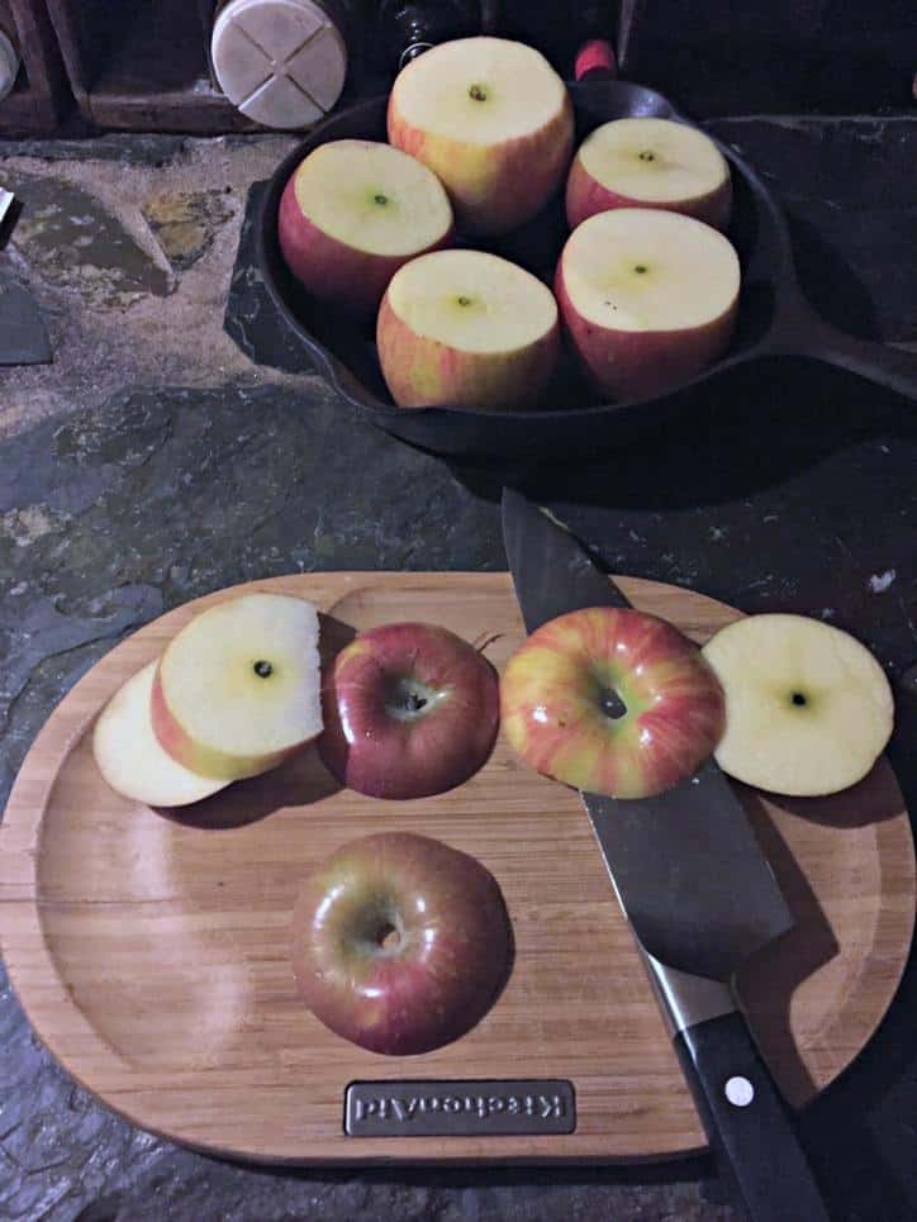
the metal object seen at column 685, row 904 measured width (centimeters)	4.7
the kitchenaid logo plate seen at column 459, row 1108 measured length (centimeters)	7.1
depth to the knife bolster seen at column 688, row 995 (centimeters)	51.0
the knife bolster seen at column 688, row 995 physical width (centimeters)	1.9
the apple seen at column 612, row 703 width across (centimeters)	7.5
